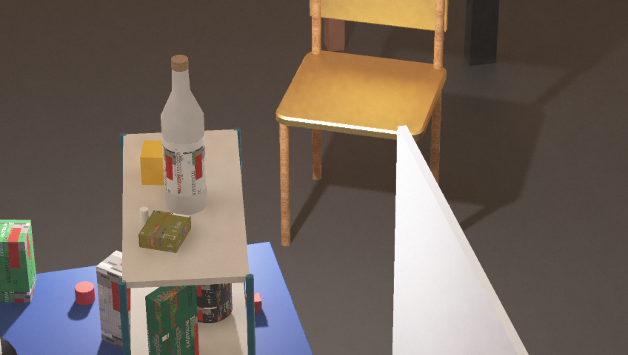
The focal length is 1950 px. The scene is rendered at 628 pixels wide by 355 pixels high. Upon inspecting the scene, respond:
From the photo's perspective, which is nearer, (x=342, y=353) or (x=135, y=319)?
(x=135, y=319)

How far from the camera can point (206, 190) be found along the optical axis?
3.582 meters

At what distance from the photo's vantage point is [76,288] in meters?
4.203

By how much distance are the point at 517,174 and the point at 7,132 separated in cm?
168.7

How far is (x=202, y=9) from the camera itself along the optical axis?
7.189 metres

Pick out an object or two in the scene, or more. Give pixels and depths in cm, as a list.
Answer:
- bottle (183, 145): 343.5 cm
- cylinder (84, 293): 419.2 cm

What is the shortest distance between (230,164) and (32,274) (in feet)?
2.526

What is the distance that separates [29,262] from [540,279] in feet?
6.659

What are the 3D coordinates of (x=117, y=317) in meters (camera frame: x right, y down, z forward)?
(-0.408, 0.291, 4.045)

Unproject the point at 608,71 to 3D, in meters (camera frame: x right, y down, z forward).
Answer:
(1.025, -0.370, 6.796)

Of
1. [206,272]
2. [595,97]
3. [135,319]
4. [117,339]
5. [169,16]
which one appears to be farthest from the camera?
[169,16]

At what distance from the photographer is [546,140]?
21.035 feet

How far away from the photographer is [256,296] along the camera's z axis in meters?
4.184

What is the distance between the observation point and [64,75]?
678.5cm

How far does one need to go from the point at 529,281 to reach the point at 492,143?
0.770 meters

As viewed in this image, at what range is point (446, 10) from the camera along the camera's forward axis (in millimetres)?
5789

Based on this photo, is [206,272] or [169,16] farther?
[169,16]

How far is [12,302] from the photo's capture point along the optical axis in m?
4.219
